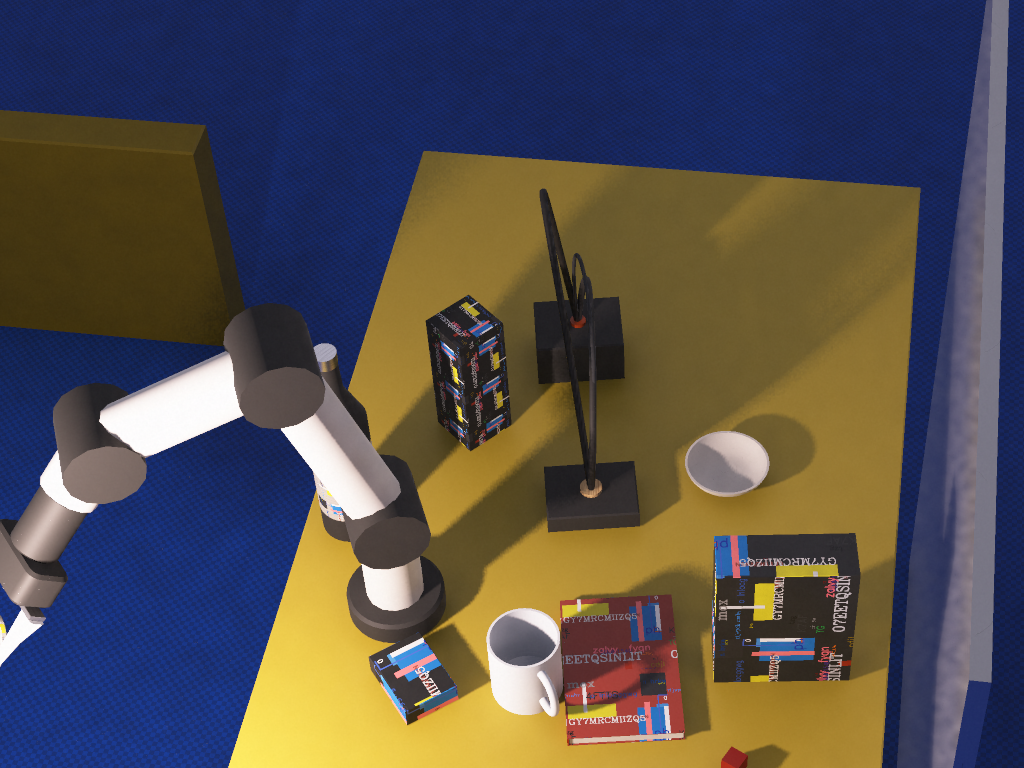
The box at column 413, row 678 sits 2.38 meters from the camera.
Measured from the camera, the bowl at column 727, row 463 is 2.60 meters away.
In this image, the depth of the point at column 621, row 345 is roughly 2.67 meters.
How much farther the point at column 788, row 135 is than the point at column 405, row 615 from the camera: 1.95 meters.
